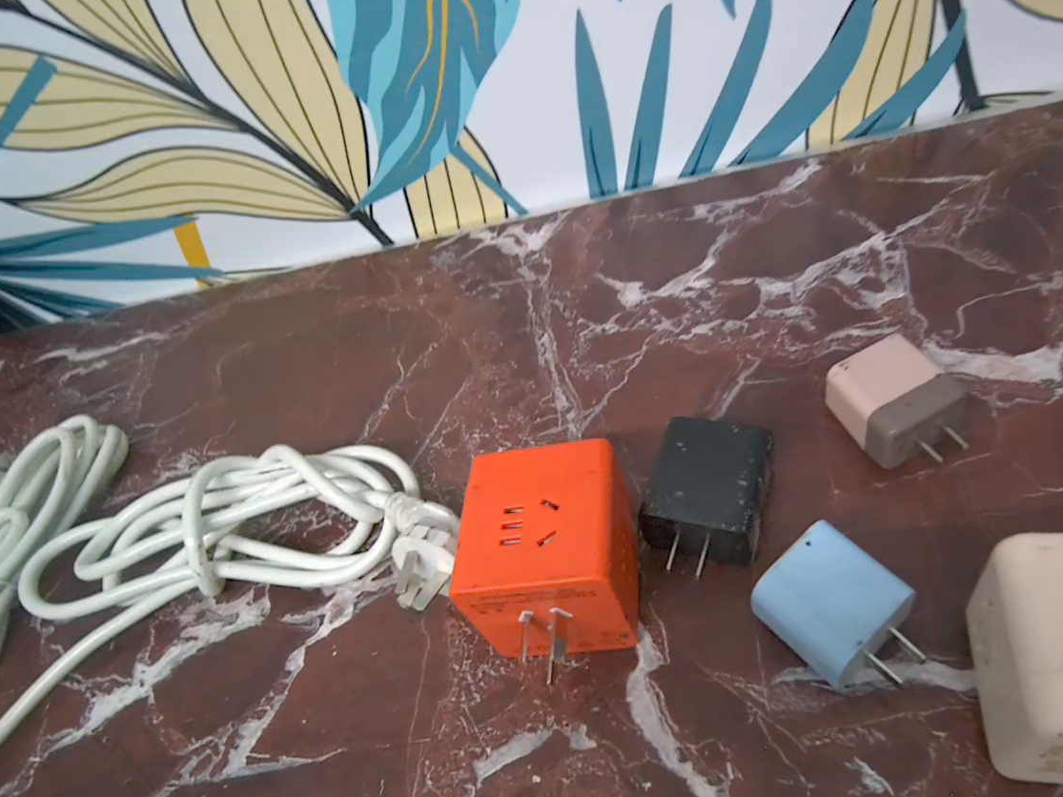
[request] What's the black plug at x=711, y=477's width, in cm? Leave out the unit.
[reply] 4.8
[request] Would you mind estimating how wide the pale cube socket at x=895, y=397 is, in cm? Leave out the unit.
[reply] 5.5
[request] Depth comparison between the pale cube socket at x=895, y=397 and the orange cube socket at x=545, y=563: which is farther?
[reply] pale cube socket
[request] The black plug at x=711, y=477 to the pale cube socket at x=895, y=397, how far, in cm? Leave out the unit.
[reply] 8.6
